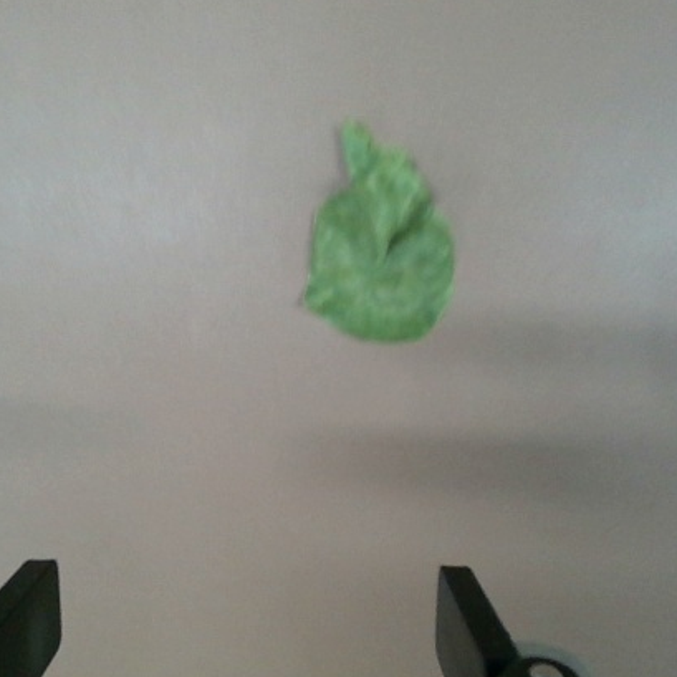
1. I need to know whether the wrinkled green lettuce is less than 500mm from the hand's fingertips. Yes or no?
yes
